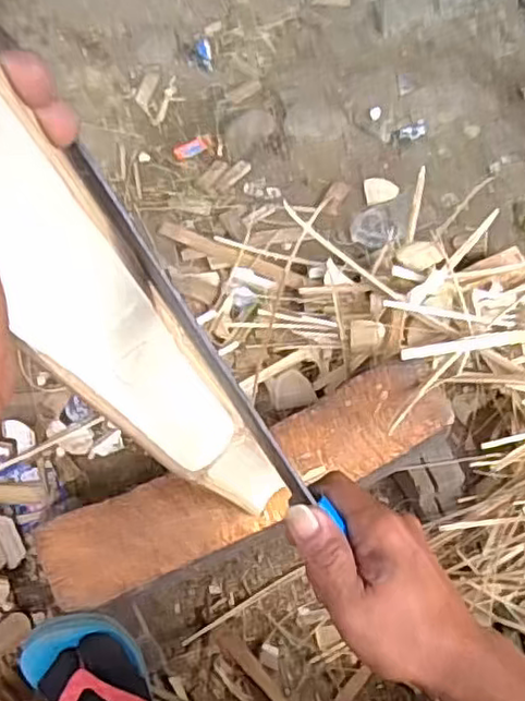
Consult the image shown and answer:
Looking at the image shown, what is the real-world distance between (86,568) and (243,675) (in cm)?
20.1

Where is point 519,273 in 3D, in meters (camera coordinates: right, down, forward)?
(0.346, -0.099, 0.954)

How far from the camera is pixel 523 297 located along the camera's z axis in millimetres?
918

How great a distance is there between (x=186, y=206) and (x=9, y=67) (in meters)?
0.84

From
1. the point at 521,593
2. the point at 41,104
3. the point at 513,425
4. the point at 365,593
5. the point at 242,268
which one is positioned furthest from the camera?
the point at 242,268

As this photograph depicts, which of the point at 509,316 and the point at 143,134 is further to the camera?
the point at 143,134

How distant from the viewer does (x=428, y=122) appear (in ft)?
3.77

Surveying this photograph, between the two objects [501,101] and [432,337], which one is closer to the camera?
[432,337]

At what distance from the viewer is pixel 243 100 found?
120.3 cm

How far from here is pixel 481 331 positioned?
2.733 ft

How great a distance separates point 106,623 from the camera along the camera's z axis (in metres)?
0.63

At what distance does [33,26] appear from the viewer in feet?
4.27

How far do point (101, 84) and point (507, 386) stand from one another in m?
0.82

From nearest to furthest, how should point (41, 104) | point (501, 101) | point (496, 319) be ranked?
point (41, 104) → point (496, 319) → point (501, 101)

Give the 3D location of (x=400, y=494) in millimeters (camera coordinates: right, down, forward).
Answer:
(165, 172, 805)

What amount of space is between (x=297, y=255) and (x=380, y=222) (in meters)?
0.14

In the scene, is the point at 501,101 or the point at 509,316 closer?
the point at 509,316

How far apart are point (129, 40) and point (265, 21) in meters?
0.23

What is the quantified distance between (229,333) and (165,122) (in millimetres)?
432

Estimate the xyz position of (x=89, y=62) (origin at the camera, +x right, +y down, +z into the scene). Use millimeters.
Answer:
(-269, -441, 1265)

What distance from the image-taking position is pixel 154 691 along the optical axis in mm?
667

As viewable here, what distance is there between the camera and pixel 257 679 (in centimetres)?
67.5

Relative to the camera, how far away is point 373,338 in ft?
2.78
